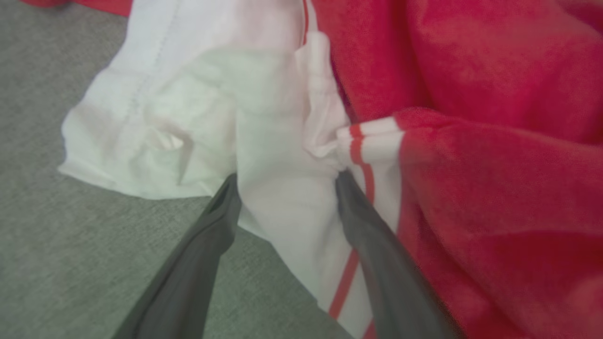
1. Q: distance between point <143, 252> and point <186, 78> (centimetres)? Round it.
7 centimeters
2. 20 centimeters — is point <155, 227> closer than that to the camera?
yes
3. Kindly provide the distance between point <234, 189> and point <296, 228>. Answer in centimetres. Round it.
3 centimeters
